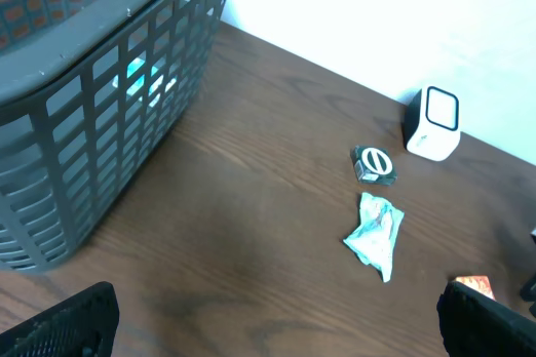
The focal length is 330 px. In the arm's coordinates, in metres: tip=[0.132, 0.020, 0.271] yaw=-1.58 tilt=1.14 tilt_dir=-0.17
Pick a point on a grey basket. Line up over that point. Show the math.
Grey basket: at (60, 118)
Going straight down, the gripper lands: below the picture
Gap right in the picture ≈ -0.102 m
Gap up in the picture ≈ 0.106 m
Picture right, in the arm's axes = (cos(yaw), sin(yaw)) = (cos(-1.58), sin(-1.58)) = (-0.009, -1.000)
Picture up, in the arm's axes = (-sin(yaw), cos(yaw)) = (1.000, -0.009)
Move = gap right * picture right + gap up * picture up = -0.102 * (-0.009, -1.000) + 0.106 * (1.000, -0.009) = (0.107, 0.101) m
New position = tip + move = (0.132, 0.020) + (0.107, 0.101) = (0.239, 0.121) m
Distance to move = sqrt(0.107^2 + 0.101^2) = 0.147 m
Already lined up (within 0.02 m)? 0.147 >= 0.02, so no
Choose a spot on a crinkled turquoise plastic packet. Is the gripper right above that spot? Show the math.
Crinkled turquoise plastic packet: at (370, 241)
Going straight down, the gripper lands: below the picture
Gap right in the picture ≈ 0.218 m
Gap up in the picture ≈ 0.180 m
Picture right, in the arm's axes = (cos(yaw), sin(yaw)) = (cos(-1.58), sin(-1.58)) = (-0.009, -1.000)
Picture up, in the arm's axes = (-sin(yaw), cos(yaw)) = (1.000, -0.009)
Move = gap right * picture right + gap up * picture up = 0.218 * (-0.009, -1.000) + 0.180 * (1.000, -0.009) = (0.178, -0.220) m
New position = tip + move = (0.132, 0.020) + (0.178, -0.220) = (0.310, -0.200) m
Distance to move = sqrt(0.178^2 + (-0.220)^2) = 0.283 m
Lined up (within 0.02 m)? 0.283 >= 0.02, so no
